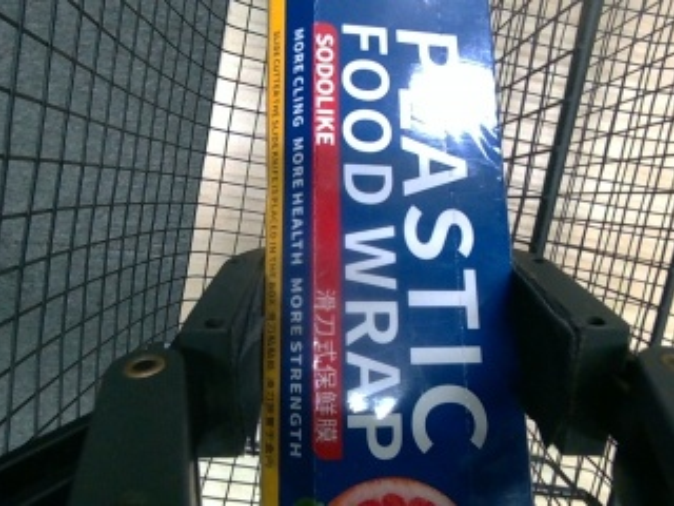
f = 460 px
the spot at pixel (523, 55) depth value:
28 cm.
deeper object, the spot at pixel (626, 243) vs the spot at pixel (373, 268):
The spot at pixel (626, 243).
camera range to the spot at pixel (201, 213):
29 cm.
